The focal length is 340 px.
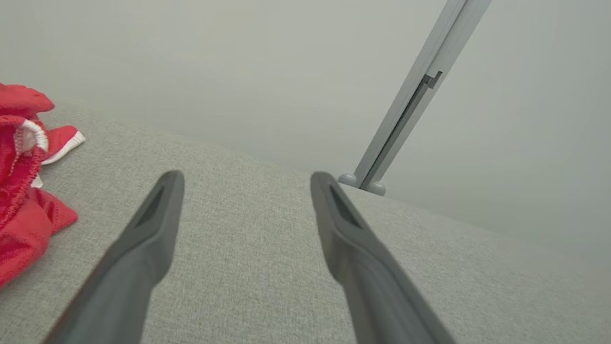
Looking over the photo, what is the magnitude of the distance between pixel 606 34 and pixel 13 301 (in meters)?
0.886

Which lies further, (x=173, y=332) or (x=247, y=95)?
(x=247, y=95)

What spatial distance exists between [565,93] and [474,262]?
48.8 centimetres

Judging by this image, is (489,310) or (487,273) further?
(487,273)

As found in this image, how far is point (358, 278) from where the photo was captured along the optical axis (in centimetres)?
7.4

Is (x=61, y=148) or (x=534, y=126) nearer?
(x=61, y=148)

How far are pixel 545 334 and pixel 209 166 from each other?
1.170ft

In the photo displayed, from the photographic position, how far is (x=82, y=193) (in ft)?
0.841

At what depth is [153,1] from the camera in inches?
22.15

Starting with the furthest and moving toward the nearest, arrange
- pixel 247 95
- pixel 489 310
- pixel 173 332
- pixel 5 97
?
pixel 247 95 > pixel 489 310 > pixel 5 97 > pixel 173 332

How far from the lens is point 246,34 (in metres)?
0.600

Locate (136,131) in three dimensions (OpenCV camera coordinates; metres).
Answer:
(-0.203, -0.048, 0.380)

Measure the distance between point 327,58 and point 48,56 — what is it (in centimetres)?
56.2

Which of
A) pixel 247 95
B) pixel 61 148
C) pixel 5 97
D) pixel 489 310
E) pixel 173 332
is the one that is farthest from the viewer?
pixel 247 95

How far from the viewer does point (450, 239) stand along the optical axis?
416 mm

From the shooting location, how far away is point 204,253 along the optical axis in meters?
0.254

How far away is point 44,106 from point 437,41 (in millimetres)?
617

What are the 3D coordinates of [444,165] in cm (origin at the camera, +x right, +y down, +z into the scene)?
(29.2, -1.5, 75.8)

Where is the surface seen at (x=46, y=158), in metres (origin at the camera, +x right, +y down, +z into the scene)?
(-0.223, -0.011, 0.259)

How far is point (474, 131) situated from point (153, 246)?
0.750 metres

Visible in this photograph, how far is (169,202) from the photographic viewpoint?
8.6cm

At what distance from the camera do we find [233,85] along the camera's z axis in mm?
648

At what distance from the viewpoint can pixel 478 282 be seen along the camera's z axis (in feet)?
1.180
